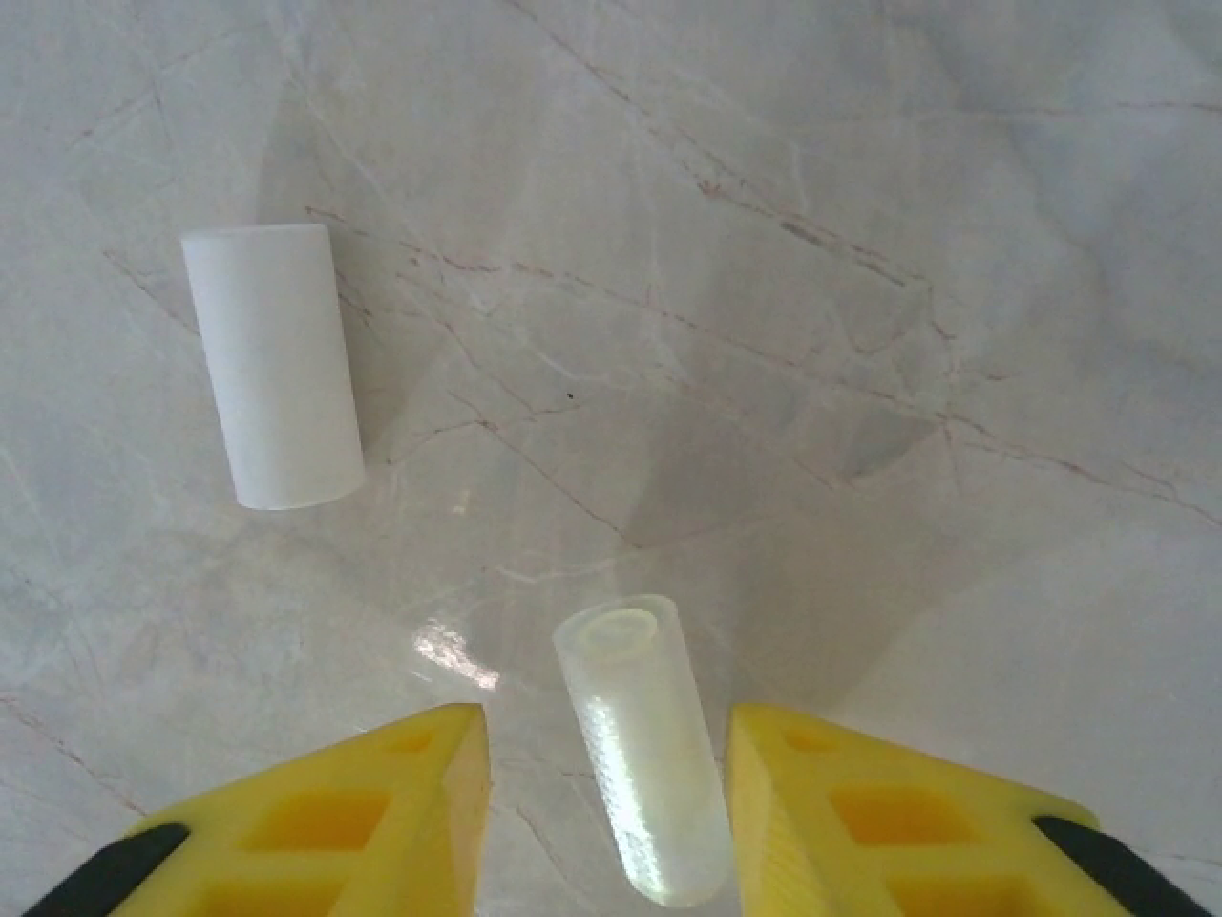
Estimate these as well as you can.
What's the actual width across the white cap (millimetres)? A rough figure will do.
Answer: 15
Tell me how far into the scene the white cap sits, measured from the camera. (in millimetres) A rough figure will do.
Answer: 84
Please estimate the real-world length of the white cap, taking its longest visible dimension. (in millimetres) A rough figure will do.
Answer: 32
